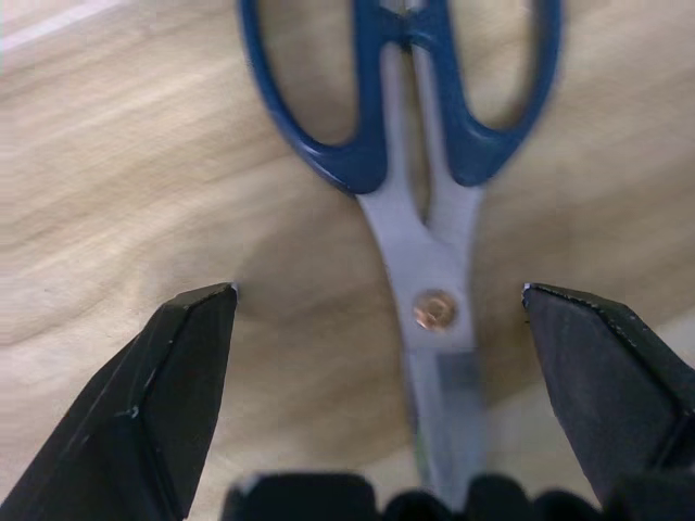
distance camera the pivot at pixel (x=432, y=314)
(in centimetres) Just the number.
10

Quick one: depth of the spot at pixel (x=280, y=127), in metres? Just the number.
0.10

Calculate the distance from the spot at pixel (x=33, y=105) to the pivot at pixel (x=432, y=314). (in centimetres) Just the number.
11

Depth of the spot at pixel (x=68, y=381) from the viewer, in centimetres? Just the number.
11

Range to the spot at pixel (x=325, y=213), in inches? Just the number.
4

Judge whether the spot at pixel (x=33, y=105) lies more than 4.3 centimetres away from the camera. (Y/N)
Y

